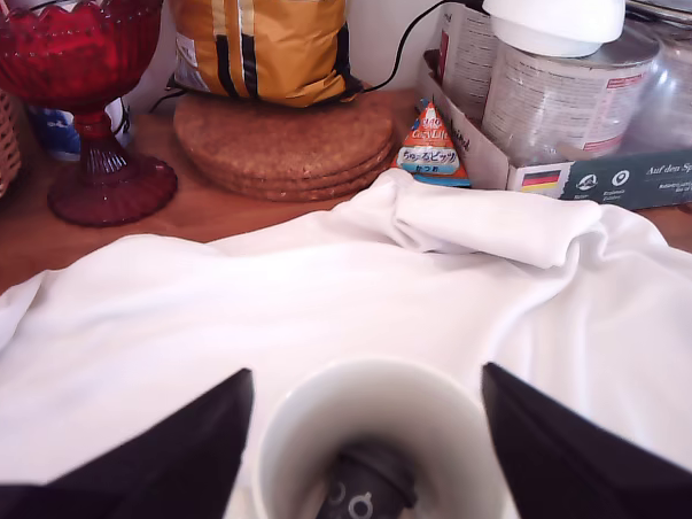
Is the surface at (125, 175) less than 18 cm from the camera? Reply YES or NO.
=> NO
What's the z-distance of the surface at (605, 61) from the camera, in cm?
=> 32.0 cm
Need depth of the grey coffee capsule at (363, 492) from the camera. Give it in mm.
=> 202 mm
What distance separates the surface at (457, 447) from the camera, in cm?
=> 18.5 cm
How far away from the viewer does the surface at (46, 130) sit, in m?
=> 0.409 m
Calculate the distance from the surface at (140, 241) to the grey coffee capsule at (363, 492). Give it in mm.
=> 204 mm
